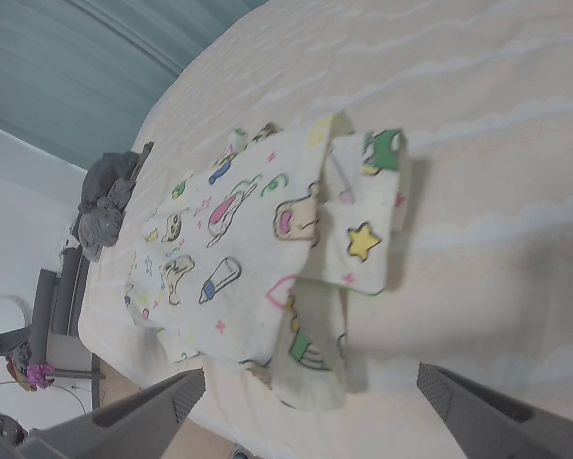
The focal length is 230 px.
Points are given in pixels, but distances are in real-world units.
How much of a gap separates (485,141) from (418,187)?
58 mm

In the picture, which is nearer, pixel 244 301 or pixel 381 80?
pixel 244 301

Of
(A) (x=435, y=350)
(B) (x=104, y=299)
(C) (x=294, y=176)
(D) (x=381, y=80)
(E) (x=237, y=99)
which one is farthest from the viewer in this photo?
(B) (x=104, y=299)

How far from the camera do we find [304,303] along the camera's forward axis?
0.416 feet

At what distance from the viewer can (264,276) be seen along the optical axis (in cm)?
12.7

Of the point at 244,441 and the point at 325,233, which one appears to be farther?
the point at 244,441

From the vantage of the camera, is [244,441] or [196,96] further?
[196,96]

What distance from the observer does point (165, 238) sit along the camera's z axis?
0.807 feet

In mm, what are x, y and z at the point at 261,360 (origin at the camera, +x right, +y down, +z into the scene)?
(-14, 68, 107)

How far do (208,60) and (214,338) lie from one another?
3.501 ft

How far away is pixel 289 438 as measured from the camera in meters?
0.12

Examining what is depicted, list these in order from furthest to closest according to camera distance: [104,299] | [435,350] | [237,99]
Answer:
[104,299] → [237,99] → [435,350]

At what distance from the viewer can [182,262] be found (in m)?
0.19

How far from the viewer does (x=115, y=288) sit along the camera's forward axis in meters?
0.48

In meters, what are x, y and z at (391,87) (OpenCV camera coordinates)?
(0.091, -0.131, 0.177)

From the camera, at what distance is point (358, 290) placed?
0.389 feet

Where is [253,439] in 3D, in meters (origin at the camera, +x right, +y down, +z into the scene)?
(-0.032, 0.173, 0.142)

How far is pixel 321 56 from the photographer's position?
0.27m

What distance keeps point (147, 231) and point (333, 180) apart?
0.27 metres

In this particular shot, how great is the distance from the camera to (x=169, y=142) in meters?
0.57

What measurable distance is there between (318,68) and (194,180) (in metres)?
0.20

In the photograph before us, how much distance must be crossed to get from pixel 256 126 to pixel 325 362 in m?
0.28
